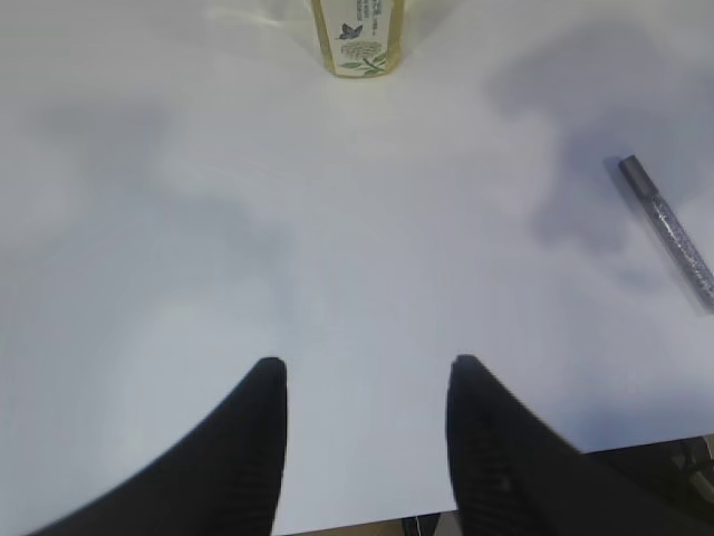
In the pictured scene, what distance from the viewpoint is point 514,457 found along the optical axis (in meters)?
0.079

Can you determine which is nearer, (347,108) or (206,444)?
(206,444)

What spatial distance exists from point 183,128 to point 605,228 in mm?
327

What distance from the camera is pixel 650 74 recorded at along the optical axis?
0.421 metres

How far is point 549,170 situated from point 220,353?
0.917 feet

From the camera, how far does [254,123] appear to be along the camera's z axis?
42.6 centimetres

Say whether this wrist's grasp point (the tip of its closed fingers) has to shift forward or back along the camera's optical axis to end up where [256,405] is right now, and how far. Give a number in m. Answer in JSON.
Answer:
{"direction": "back", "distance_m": 0.026}

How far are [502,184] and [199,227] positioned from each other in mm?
231

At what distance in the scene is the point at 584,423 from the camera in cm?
38.9

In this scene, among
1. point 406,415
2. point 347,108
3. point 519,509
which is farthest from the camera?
point 347,108

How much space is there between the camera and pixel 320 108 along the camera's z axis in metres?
0.426

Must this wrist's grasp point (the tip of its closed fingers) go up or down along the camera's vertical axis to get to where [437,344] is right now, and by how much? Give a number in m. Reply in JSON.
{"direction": "down", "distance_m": 0.037}

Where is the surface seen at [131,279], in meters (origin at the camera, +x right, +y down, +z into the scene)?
(-0.169, 0.022, 0.412)

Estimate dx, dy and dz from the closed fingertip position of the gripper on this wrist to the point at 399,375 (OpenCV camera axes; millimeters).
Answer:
(28, 59, 276)

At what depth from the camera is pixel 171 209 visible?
419mm

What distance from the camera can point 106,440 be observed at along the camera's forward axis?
1.300 ft

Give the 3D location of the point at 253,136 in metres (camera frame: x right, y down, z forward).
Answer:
(-0.080, -0.087, 0.425)

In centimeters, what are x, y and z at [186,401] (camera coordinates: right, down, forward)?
(-12.3, 10.9, 39.9)

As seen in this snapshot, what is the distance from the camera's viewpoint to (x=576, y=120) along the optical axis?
1.371ft

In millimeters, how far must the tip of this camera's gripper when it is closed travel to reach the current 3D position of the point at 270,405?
28

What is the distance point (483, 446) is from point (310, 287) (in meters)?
0.320

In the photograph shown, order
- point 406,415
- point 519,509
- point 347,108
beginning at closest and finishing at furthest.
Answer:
point 519,509 < point 406,415 < point 347,108

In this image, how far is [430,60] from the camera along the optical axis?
42.9cm

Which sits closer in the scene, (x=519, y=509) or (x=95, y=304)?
(x=519, y=509)

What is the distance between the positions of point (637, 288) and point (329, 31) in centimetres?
28.2

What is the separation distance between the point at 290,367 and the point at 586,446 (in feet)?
0.707

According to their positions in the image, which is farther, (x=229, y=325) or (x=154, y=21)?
(x=154, y=21)
